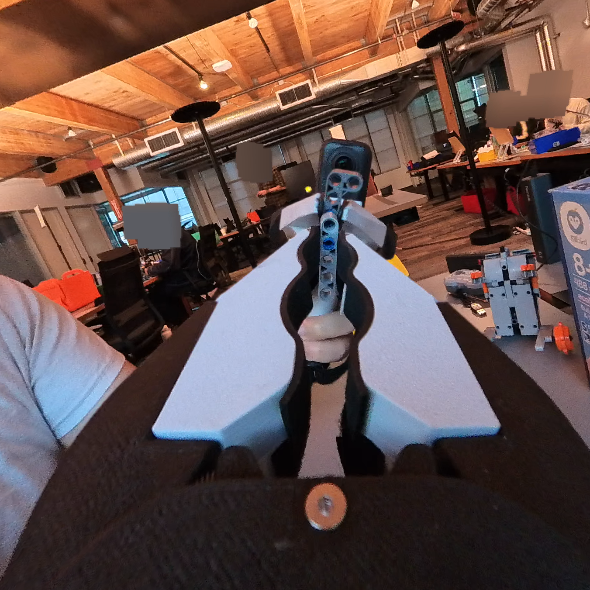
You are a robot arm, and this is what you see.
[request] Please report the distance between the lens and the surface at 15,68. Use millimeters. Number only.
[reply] 3053
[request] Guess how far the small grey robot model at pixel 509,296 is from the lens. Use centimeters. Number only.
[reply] 47.1
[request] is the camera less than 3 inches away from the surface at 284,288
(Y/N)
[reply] N.
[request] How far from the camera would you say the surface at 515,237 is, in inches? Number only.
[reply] 116.1
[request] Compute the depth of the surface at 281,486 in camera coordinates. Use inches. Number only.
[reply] 2.2
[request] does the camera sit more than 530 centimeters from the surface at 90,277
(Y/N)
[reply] N.
